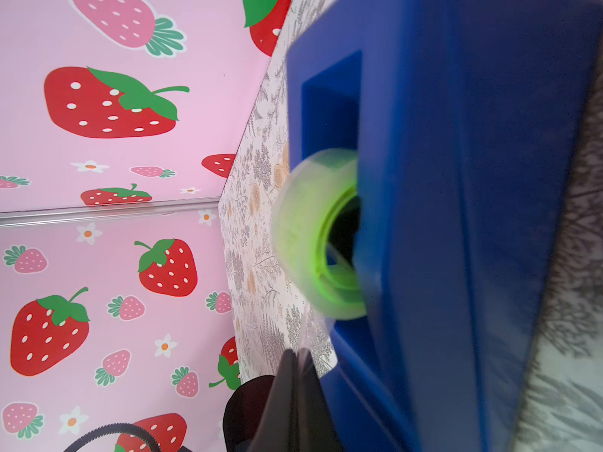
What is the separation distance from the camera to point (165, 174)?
2.087 ft

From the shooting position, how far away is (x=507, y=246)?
0.225 ft

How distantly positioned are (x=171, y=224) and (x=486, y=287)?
36.09 inches

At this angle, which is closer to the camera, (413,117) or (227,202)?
(413,117)

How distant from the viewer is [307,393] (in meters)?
0.07

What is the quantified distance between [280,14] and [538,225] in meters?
0.31

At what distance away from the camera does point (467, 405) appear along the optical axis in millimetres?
80

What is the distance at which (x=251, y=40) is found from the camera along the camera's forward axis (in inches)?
11.65

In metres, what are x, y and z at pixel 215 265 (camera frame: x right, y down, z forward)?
(-0.299, 0.127, 0.876)

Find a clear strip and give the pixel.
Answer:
(309,340)

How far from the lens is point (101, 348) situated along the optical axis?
72.1 cm

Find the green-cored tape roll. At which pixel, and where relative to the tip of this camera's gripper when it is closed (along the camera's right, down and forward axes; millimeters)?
[312, 234], offset (5, -46, -33)

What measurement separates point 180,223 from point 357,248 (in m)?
0.90

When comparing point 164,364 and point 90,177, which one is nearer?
point 90,177

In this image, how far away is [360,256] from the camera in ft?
0.20

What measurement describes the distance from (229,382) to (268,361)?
1.662 feet

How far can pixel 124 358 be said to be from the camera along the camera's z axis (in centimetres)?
73.9

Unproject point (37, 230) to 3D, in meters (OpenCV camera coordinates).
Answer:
(-0.747, 0.011, 0.706)

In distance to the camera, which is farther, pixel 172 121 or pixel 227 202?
pixel 227 202
